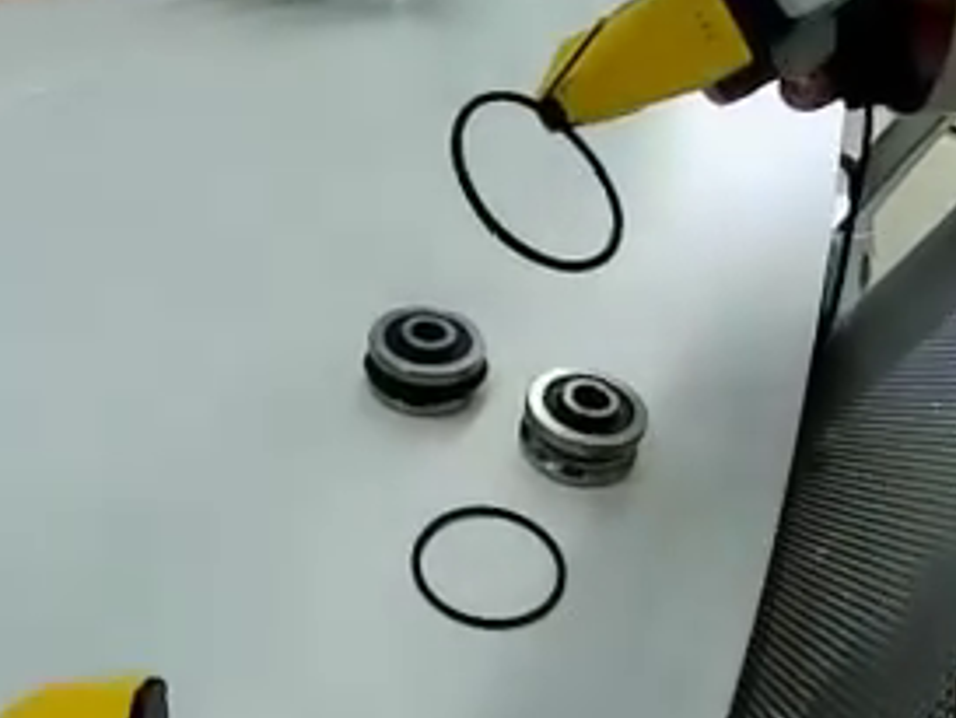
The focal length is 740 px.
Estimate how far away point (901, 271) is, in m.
0.350
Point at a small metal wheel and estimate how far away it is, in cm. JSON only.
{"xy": [579, 418], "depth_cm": 24.2}
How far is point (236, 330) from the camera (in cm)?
26.6
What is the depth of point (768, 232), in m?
0.455
